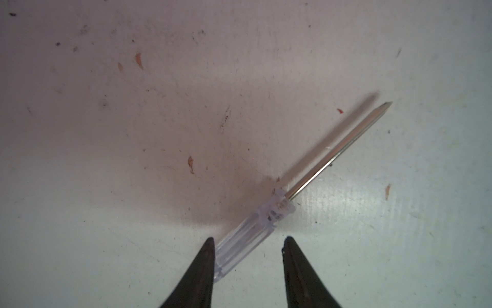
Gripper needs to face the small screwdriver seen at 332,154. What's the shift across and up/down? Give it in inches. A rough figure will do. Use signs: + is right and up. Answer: 2, 2
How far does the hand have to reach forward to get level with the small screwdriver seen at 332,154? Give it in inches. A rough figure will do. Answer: 1
